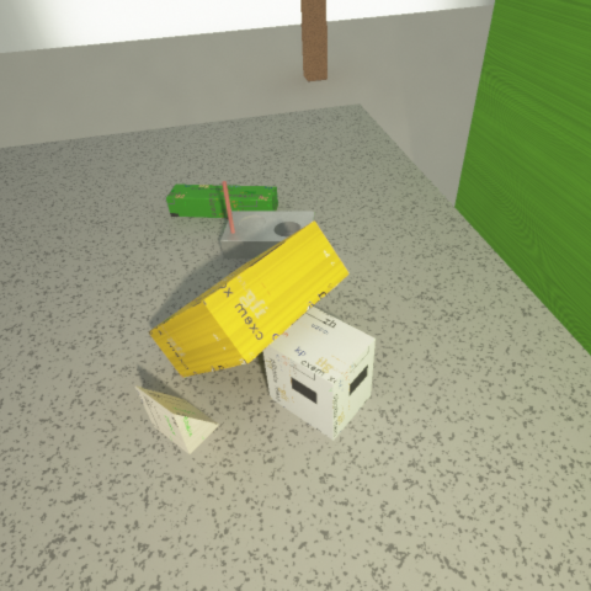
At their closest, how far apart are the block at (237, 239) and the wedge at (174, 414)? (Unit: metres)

roughly 0.189 m

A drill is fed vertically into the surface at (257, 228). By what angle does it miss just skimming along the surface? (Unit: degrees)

roughly 83°

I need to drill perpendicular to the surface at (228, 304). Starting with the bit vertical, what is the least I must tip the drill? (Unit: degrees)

roughly 48°

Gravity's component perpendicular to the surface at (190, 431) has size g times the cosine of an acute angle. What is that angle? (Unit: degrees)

roughly 90°

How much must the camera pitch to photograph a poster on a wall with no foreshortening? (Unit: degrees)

roughly 41°

